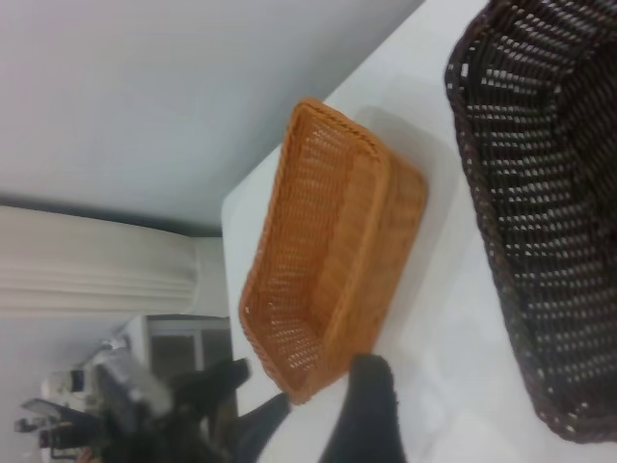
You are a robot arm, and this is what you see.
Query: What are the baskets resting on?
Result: A white surface.
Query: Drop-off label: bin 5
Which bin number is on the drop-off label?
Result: The drop-off label says bin 5.
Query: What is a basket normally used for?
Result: It is used for holding or carrying things.
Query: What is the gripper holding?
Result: The gripper doesn't appear to be holding anything.
Query: When you look at this picture and think about how far things are from the camera, which would you say is nearer, the point at <519, 225> or the point at <460, 375>?
Result: The point at <519, 225>
Query: Give the depth of the black basket seen at <549, 211> relative to the camera.
Result: 41.3 centimeters
Query: How far from the camera would you say the brown basket seen at <329, 251> is?
Result: 70.7 centimeters
